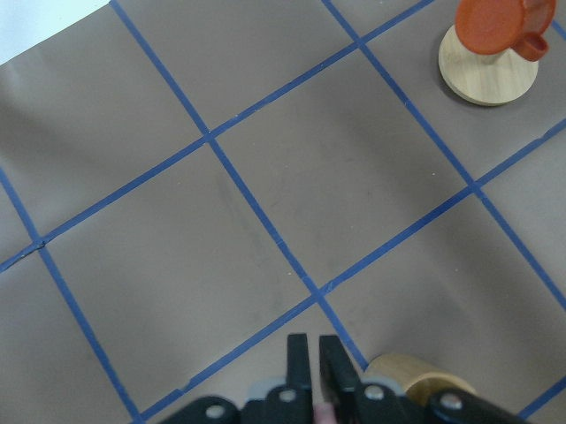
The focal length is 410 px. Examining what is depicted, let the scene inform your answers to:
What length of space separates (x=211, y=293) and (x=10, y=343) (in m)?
0.238

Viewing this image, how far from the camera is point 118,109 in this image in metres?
0.525

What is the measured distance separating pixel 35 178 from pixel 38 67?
0.152 meters

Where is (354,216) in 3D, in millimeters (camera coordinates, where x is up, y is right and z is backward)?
(-9, 81, -501)

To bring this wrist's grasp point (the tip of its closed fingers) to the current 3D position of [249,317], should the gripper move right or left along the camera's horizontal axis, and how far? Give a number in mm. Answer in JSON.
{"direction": "left", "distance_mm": 55}

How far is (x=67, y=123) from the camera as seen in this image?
0.520 metres

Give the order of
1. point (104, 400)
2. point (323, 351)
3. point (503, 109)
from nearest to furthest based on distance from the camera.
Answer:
point (323, 351), point (104, 400), point (503, 109)

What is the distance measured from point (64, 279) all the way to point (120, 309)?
78 millimetres

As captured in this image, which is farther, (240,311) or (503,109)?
(503,109)

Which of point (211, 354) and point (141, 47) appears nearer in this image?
point (211, 354)

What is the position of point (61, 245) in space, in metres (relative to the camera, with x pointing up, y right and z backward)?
(-0.043, -0.273, -0.491)

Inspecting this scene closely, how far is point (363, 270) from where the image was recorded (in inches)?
19.23

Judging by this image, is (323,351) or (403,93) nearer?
(323,351)

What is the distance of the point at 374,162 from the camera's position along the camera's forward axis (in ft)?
1.686

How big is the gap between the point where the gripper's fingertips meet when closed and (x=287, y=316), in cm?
32.5

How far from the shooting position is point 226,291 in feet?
1.584

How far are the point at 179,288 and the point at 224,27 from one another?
13.64 inches

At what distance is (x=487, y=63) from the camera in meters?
0.527

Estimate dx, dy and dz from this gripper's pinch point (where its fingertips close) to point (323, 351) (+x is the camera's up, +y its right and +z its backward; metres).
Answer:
(0.007, 0.002, 0.007)

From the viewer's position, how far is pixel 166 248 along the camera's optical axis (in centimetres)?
49.2

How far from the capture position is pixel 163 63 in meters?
0.538

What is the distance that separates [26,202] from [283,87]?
0.351m

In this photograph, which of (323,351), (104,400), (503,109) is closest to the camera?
(323,351)

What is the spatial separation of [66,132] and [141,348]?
0.940 feet

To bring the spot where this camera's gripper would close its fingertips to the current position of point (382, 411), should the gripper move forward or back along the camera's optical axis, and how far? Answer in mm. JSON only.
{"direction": "back", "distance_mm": 55}

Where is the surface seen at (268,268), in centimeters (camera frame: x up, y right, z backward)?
(-7.1, -2.3, -48.8)

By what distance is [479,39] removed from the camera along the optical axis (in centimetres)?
39.8
